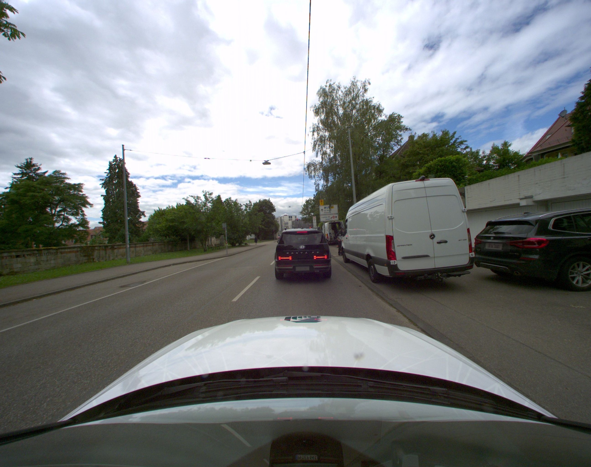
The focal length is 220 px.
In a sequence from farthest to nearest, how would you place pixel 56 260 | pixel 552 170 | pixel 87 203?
pixel 87 203
pixel 56 260
pixel 552 170

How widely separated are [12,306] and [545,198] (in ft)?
59.1

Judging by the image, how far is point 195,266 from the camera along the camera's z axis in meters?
13.3

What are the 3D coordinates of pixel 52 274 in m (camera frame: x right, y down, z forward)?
(-12.63, 2.13, 11.31)

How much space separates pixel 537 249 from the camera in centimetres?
460

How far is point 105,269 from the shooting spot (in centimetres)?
1311

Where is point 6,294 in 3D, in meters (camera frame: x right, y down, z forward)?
(-9.94, 2.09, 7.49)

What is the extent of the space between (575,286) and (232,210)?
31.8m

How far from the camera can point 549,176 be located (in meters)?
8.15

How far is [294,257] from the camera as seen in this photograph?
6.88m

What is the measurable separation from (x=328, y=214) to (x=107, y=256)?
65.2 feet

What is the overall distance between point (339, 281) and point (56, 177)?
5413cm

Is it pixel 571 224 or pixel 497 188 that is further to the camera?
pixel 497 188

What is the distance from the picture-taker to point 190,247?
109 ft

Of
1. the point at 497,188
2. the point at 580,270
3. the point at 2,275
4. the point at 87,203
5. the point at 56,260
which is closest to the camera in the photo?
the point at 580,270

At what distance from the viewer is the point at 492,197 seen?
10.7 meters

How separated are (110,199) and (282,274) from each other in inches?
2150

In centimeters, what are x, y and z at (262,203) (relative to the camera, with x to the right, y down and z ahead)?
(-1018, -781, 6077)

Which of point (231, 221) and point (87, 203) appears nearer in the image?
point (231, 221)

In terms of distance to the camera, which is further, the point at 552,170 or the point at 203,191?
the point at 203,191

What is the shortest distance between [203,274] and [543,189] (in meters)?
13.8

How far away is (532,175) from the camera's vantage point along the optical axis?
882 centimetres

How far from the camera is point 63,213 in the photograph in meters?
43.5
